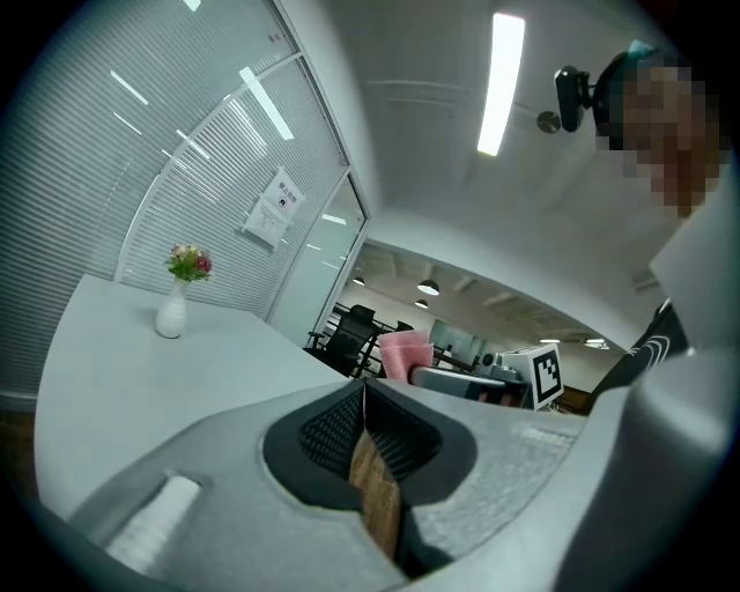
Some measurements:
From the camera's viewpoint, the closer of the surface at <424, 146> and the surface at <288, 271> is the surface at <288, 271>.
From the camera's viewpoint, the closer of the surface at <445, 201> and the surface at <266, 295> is the surface at <266, 295>.
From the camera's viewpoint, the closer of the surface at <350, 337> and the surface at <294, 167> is the surface at <294, 167>.
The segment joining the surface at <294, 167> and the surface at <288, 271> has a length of 0.9 m.
